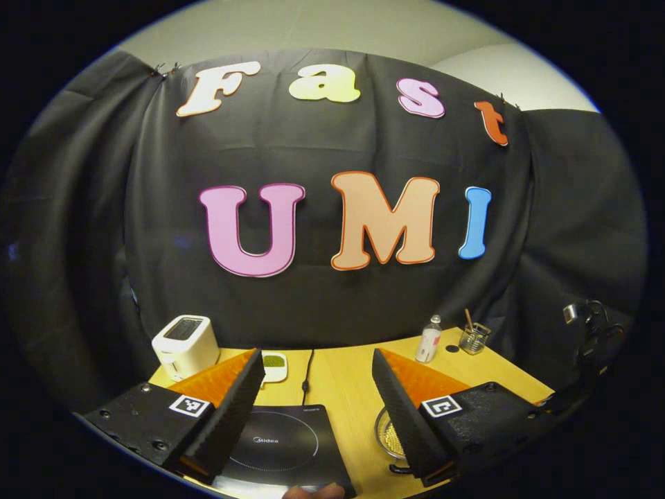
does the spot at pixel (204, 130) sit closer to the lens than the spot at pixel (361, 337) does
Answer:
yes
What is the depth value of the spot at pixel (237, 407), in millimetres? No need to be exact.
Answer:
74
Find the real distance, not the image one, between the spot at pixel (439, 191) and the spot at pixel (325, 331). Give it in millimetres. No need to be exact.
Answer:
642
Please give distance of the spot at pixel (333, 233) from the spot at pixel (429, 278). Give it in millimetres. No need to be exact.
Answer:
372
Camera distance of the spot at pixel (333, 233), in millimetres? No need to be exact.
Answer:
621
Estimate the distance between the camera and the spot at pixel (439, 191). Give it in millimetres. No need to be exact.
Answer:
628
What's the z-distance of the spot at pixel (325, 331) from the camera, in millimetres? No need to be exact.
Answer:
700
